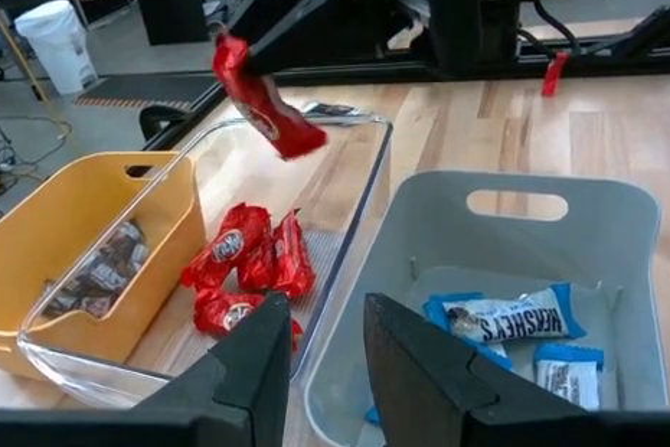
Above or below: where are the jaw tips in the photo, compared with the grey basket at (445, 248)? below
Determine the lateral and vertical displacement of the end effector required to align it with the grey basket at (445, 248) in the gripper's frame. right: 103 mm, down: 69 mm
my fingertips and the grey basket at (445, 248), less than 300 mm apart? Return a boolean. true
